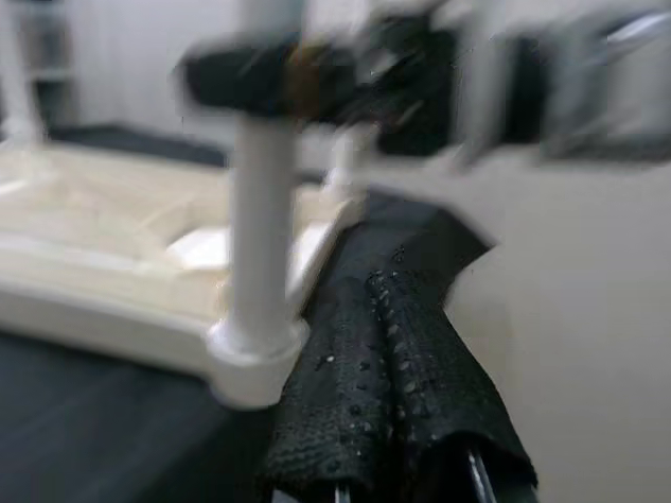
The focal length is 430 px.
1. How far is pixel <297, 143> from where the picture was taken? No need to be exact.
About 24 cm.
2. How far does pixel <47, 396> lie from the point of view of this shot? No need to be exact.
About 24 cm.
3. If you measured from the camera, would pixel <423, 418> or pixel <131, 488> be closer?
Pixel <423, 418>.
4. How far back from the lens is pixel <116, 479>? No need to be exact.
About 20 cm.
5. Quick one: pixel <17, 466> or pixel <377, 308>, which is farther out from the camera?
Pixel <17, 466>.
6. Measure pixel <17, 466> to pixel <423, 418>, straight line. No need to be exact.
About 23 cm.
